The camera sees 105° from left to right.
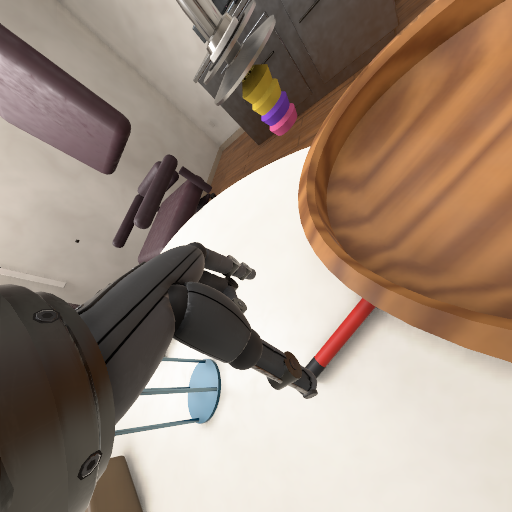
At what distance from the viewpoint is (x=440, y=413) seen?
6.26 inches

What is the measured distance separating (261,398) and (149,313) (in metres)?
0.286

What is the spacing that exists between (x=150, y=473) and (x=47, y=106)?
175.0 cm

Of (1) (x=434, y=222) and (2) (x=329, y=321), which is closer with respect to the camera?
(1) (x=434, y=222)

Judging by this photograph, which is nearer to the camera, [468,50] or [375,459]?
[375,459]

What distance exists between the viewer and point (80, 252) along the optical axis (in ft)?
6.371

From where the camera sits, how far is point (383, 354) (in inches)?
7.85

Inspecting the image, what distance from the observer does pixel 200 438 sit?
327 mm

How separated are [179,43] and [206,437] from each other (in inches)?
132.08

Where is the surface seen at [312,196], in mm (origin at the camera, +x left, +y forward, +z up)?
(-70, 239, 74)

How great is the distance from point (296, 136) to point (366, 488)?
2181 mm

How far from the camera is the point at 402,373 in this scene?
0.604 ft

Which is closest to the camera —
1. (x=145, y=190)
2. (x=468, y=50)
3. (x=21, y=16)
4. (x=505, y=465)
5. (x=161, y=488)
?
(x=505, y=465)

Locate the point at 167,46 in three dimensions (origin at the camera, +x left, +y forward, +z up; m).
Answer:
(1.015, 2.220, 2.403)

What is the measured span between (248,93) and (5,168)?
7.799 ft

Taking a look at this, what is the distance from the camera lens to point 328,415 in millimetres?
213

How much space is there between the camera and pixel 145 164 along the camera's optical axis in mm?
2468

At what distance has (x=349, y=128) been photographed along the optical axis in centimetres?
27.9

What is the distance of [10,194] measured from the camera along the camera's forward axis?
1673mm

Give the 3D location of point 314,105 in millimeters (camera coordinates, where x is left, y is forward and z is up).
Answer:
(-557, 1843, 1433)

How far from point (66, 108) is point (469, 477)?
1.820 meters

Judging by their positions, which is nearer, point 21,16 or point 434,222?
point 434,222

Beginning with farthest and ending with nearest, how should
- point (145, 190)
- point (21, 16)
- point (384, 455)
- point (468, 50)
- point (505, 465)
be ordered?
point (21, 16) → point (145, 190) → point (468, 50) → point (384, 455) → point (505, 465)
